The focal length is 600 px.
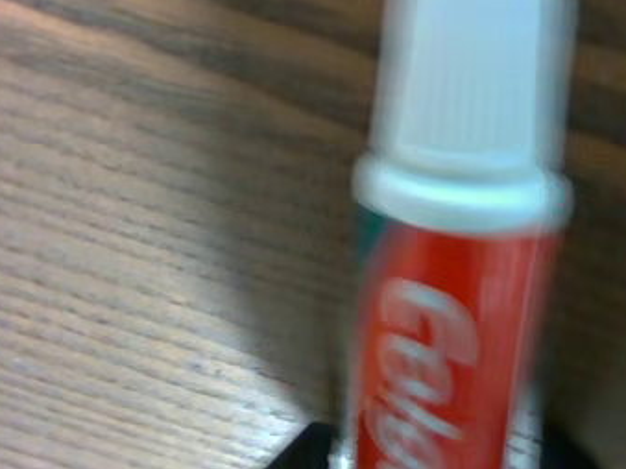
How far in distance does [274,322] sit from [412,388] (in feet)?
0.081

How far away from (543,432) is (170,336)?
0.059m

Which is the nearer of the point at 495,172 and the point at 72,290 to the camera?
the point at 495,172

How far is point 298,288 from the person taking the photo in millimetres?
90

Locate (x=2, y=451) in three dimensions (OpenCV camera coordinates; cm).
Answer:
(-5.6, 4.0, 12.0)

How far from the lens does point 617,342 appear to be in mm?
79

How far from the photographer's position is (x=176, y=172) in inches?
3.48

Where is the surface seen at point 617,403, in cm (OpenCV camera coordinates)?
(4.5, 2.5, 8.3)

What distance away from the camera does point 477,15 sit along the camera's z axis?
6.8 cm

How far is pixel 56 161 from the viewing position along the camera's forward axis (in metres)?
0.093

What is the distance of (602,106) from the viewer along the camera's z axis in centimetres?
6.9

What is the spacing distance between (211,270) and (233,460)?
0.118 feet

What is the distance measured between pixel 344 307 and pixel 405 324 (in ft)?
0.043

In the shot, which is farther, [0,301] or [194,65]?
[0,301]

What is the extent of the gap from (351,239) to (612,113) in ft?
0.125

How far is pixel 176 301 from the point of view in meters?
0.097

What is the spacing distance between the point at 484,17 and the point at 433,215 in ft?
0.079

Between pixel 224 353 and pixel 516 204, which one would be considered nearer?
pixel 516 204

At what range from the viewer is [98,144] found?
0.090m

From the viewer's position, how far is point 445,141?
0.072m

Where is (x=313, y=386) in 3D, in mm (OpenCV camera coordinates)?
(0, 24, 96)
